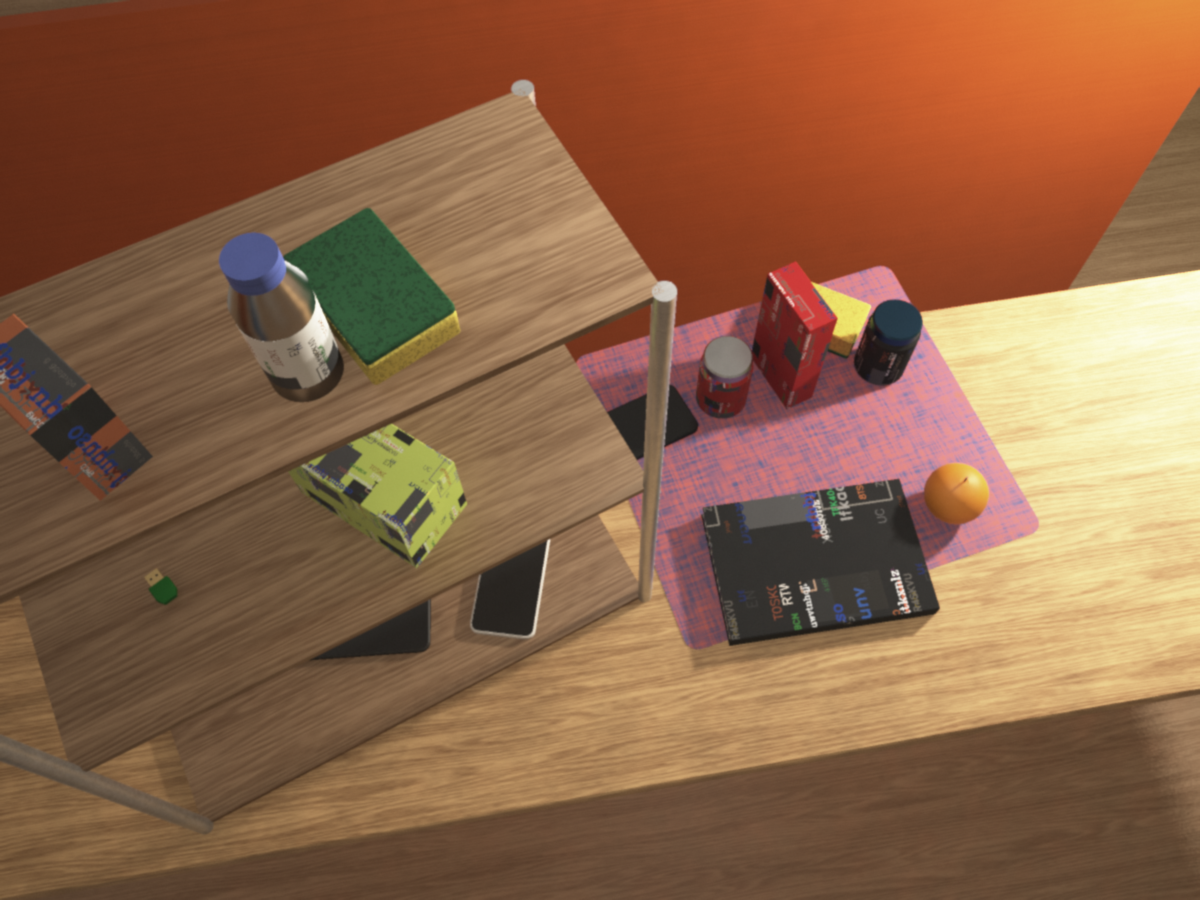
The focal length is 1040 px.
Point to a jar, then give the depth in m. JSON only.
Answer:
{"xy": [724, 377], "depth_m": 1.166}

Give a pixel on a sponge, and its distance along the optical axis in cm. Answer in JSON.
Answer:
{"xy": [375, 295], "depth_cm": 61.2}

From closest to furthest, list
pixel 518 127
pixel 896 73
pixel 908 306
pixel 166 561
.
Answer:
1. pixel 518 127
2. pixel 166 561
3. pixel 908 306
4. pixel 896 73

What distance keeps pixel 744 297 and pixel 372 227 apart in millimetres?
1228

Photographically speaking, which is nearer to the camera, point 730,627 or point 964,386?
point 730,627

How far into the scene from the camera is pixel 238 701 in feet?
3.601

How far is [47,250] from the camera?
1416mm

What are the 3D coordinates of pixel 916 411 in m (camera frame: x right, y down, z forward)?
(0.380, -0.046, 1.251)

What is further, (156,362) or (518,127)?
(518,127)

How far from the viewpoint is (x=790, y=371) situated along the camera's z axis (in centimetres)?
119.5

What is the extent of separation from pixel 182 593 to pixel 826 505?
26.77 inches

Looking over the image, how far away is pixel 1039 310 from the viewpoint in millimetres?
1315

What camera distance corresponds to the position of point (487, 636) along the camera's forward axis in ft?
3.692

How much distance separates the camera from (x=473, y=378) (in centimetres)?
61.9

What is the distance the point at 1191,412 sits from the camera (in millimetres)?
1245

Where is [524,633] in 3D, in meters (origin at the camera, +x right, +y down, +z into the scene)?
(-0.081, 0.197, 1.118)

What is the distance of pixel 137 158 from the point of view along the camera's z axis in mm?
1300

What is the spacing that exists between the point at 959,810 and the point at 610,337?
3.344 feet

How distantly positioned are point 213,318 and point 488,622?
56.4 cm
